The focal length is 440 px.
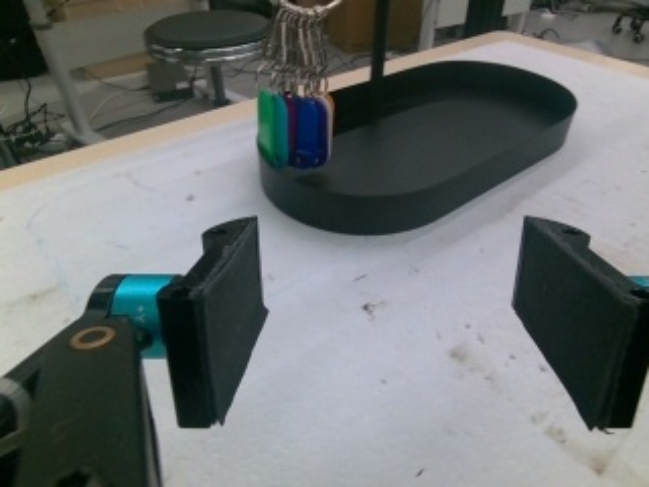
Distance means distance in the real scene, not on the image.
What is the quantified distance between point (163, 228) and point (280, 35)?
14.3 cm

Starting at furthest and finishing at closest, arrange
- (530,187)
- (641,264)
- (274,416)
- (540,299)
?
(530,187) > (641,264) > (274,416) > (540,299)

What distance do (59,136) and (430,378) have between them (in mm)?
1863

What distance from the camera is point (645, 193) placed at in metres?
0.306

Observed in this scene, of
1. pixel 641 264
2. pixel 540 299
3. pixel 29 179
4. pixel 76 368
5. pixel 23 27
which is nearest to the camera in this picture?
pixel 76 368

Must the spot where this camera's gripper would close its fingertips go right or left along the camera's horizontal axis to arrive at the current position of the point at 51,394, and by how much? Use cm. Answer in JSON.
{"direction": "left", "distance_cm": 5.1}

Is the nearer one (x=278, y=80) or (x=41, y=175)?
(x=278, y=80)

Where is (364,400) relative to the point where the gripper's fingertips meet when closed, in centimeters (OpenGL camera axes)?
(0.1, -6.1, -7.7)

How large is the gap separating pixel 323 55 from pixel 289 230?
11.7 cm

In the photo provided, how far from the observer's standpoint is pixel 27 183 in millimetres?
333

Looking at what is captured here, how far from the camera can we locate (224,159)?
353mm

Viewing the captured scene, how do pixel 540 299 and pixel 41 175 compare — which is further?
pixel 41 175

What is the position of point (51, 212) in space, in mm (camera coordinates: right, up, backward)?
(-182, 21, -304)

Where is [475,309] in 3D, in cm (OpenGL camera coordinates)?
(8.0, -3.5, -22.8)

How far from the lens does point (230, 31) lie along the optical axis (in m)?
1.047

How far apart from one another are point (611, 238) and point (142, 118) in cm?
191.0

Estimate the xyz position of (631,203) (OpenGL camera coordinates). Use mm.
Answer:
(217, 28, -296)

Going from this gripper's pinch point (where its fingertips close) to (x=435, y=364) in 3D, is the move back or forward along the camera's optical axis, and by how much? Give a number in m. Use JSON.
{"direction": "forward", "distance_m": 0.090}

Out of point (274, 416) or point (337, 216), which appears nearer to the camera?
point (274, 416)

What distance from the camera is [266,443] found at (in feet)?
0.582

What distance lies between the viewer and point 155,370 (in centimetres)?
20.7

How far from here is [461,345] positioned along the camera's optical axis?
0.689ft

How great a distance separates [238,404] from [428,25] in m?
2.212

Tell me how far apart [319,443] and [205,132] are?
0.293 metres

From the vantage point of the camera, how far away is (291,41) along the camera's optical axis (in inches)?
11.00

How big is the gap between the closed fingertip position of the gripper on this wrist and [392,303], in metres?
0.124

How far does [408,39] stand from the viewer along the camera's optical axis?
252.3cm
